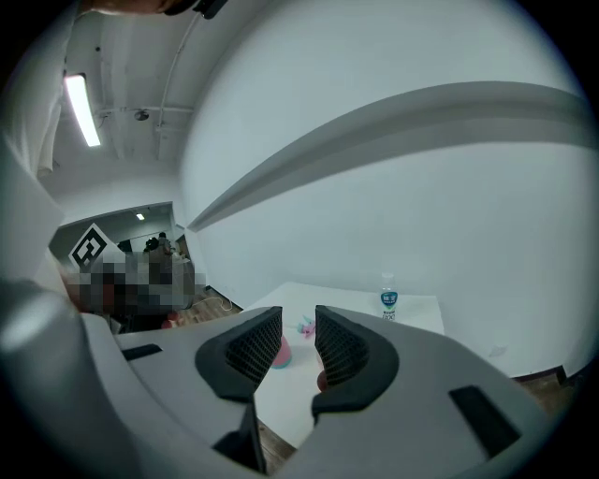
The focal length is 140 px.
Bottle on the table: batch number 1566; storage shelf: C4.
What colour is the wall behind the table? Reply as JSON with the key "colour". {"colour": "white"}
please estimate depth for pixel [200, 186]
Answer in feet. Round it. 5
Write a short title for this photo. Gripper Reaching Towards a White Table
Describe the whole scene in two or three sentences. A wide-angle view looks past a gripper with dark, ridged fingertips towards a white table set against a plain wall. A bottle and a few small colourful items are on the table. To the left, the room stretches back under a bright ceiling light, with a pixelated area and a black-and-white marker in view.
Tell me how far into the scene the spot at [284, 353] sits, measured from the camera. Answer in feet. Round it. 1
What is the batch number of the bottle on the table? 1566
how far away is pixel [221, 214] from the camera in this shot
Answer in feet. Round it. 5
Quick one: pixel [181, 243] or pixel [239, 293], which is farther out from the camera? pixel [181, 243]
